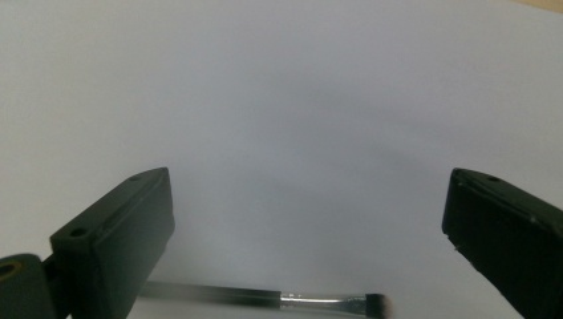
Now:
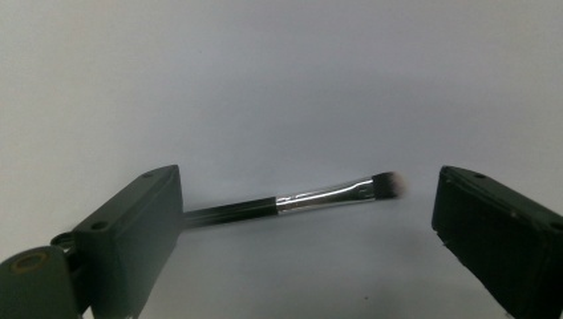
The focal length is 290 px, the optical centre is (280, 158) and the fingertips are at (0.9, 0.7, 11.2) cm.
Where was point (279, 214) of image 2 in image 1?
[281, 309]
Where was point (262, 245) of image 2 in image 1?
out of view
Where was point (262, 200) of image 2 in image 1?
[267, 292]
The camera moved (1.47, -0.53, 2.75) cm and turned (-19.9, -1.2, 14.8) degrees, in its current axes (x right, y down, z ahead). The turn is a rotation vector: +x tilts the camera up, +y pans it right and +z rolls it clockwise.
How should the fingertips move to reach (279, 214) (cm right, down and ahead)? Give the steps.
In image 1: (281, 309)
Lens distortion: small
Without the rotation = (281, 309) rotated by (19.9, 1.2, -14.8) degrees = (309, 193)
Parallax in x = 309 - 279 = 30 px
Pixels from centre = 309 - 280 = 29 px
Depth = (focal length * move right - pixels from centre * move ahead) / parallax = (290 * 1.47 - 29 * 2.75) / 30 = (426.3 - 79.75) / 30 = 346.55 / 30 = 11.6 cm
Right of the camera = (x - centre x) * depth / focal length = (279 - 280) * 11.6 / 290 = 0.0 cm
Down from the camera = (y - centre y) * depth / focal length = (214 - 158) * 11.6 / 290 = 2.2 cm
Offset = (right, down, depth) - fingertips = (0.0, 2.2, 11.6) - (0.9, 0.7, 11.2) = (-0.9, 1.5, 0.4) cm
If I closed now, would that point be between the fingertips? maybe
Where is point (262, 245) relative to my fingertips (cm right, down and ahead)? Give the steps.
In image 1: out of view, so can't triangulate
Depth by eye: about 12.2 cm
Right of the camera = (x - centre x) * depth / focal length = (262 - 280) * 12.2 / 290 = -0.8 cm
Down from the camera = (y - centre y) * depth / focal length = (245 - 158) * 12.2 / 290 = 3.7 cm
Offset = (right, down, depth) - fingertips = (-0.8, 3.7, 12.2) - (0.9, 0.7, 11.2) = (-1.7, 3.0, 1.0) cm
If I closed now, would that point be between the fingertips? no
